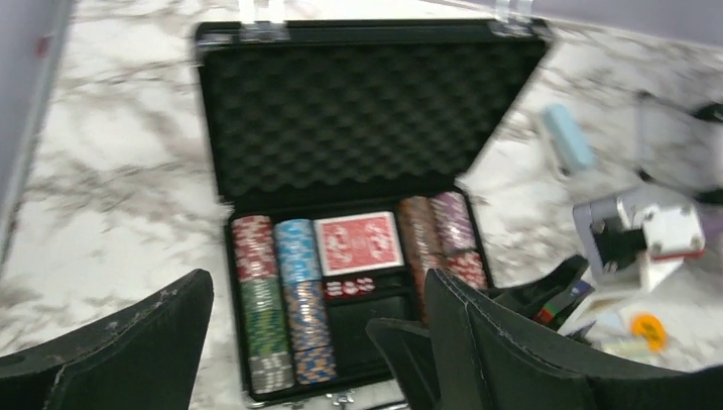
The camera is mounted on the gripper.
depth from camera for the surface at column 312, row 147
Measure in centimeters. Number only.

44

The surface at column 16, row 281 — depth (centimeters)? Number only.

43

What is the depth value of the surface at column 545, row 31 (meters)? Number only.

0.37

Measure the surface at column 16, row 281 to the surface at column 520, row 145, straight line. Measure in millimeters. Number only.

636

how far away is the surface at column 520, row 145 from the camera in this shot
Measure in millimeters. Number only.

631

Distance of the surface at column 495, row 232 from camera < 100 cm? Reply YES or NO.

YES

